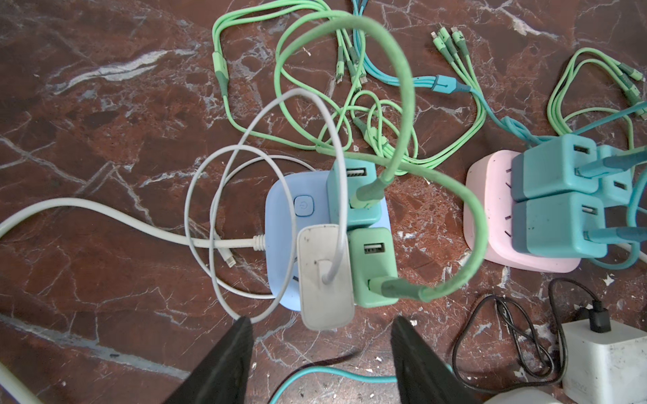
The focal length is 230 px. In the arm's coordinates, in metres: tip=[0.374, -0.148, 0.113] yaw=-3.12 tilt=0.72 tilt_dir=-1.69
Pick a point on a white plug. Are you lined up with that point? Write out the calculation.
White plug: at (326, 276)
Where the gripper would land if lowered vertically: (316, 324)
Offset right in the picture: about 0.004 m
Offset up in the picture: about 0.020 m
Picture right, in the arm's axes = (cos(yaw), sin(yaw)) = (cos(-3.12), sin(-3.12)) = (-1.000, -0.022)
Picture up, in the arm's axes = (-sin(yaw), cos(yaw)) = (0.022, -1.000)
Move = offset right * picture right + offset up * picture up = 0.004 * (-1.000, -0.022) + 0.020 * (0.022, -1.000) = (-0.004, -0.020) m
Target = tip + move = (0.374, -0.148) + (-0.004, -0.020) = (0.370, -0.168) m
Length of the move = sqrt((-0.004)^2 + (-0.020)^2) = 0.02040 m
Lined up (within 0.02 m)? 0.02040 >= 0.02, so no
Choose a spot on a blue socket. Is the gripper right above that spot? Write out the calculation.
Blue socket: at (280, 224)
Where the gripper would land if lowered vertically: (316, 324)
Offset right in the picture: about -0.020 m
Offset up in the picture: about 0.049 m
Picture right, in the arm's axes = (cos(yaw), sin(yaw)) = (cos(-3.12), sin(-3.12)) = (-1.000, -0.022)
Picture up, in the arm's axes = (-sin(yaw), cos(yaw)) = (0.022, -1.000)
Move = offset right * picture right + offset up * picture up = -0.020 * (-1.000, -0.022) + 0.049 * (0.022, -1.000) = (0.021, -0.049) m
Target = tip + move = (0.374, -0.148) + (0.021, -0.049) = (0.395, -0.197) m
Length of the move = sqrt(0.021^2 + (-0.049)^2) = 0.053 m
Lined up (within 0.02 m)? 0.053 >= 0.02, so no
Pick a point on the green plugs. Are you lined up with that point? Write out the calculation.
Green plugs: at (374, 265)
Where the gripper would land if lowered vertically: (316, 324)
Offset right in the picture: about 0.034 m
Offset up in the picture: about 0.025 m
Picture right, in the arm's axes = (cos(yaw), sin(yaw)) = (cos(-3.12), sin(-3.12)) = (-1.000, -0.022)
Picture up, in the arm's axes = (-sin(yaw), cos(yaw)) = (0.022, -1.000)
Move = offset right * picture right + offset up * picture up = 0.034 * (-1.000, -0.022) + 0.025 * (0.022, -1.000) = (-0.033, -0.026) m
Target = tip + move = (0.374, -0.148) + (-0.033, -0.026) = (0.341, -0.174) m
Length of the move = sqrt((-0.033)^2 + (-0.026)^2) = 0.042 m
Lined up (within 0.02 m)? 0.042 >= 0.02, so no
